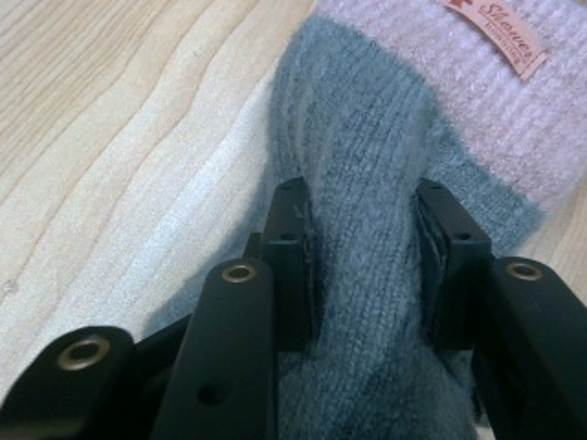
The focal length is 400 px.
**How far is the knitted glove seen at (373, 184) from where the picture was taken? Use inches. Use a full sentence.**
In camera coordinates, the knitted glove seen at (373, 184) has a depth of 3.4 inches.

**How far is the spot at pixel (567, 32) from where the picture was taken? Use inches. Use a full sentence.**
In camera coordinates, the spot at pixel (567, 32) has a depth of 3.7 inches.

**How far is the spot at pixel (499, 329) from where the picture was taken? Use inches. Use a full sentence.**
In camera coordinates, the spot at pixel (499, 329) has a depth of 2.5 inches.

**How far is the spot at pixel (465, 197) from where the picture was taken? Use inches. Use a full sentence.**
In camera coordinates, the spot at pixel (465, 197) has a depth of 4.0 inches.

**How far is the spot at pixel (472, 125) from where the picture was taken? Use inches. Use a full sentence.**
In camera coordinates, the spot at pixel (472, 125) has a depth of 3.9 inches.

**How far is the spot at pixel (19, 363) from where the picture was taken? Use inches. Use a full sentence.**
In camera coordinates, the spot at pixel (19, 363) has a depth of 4.4 inches.

**Which one is deeper in the image, the spot at pixel (158, 301) or the spot at pixel (17, 61)? Use a full sentence.**
Between the spot at pixel (17, 61) and the spot at pixel (158, 301), the greater distance from the camera belongs to the spot at pixel (17, 61).

